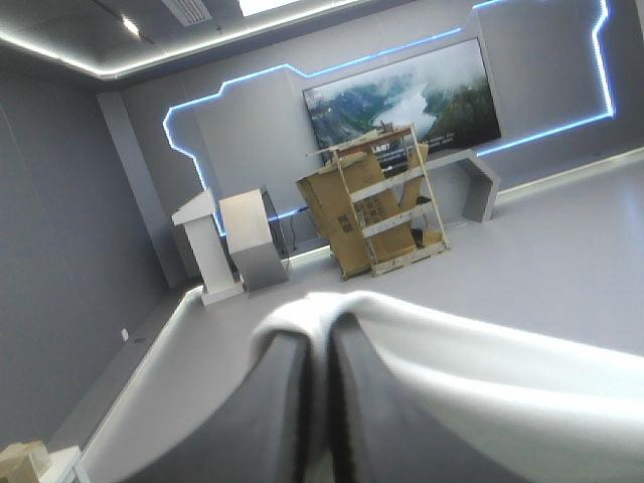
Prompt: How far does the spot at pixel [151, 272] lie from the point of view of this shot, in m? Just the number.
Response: 6.0

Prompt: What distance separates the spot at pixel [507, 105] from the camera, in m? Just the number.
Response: 6.0

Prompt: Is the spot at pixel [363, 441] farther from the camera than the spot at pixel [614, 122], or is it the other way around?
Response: spot at pixel [614, 122]

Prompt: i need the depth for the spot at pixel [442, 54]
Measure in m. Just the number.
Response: 5.8

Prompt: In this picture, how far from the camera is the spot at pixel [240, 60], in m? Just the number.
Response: 5.9

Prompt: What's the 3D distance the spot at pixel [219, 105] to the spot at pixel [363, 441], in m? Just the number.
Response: 6.2

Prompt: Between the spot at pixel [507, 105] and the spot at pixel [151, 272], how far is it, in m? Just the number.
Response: 4.7

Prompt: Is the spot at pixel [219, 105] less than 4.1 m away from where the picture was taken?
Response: nope

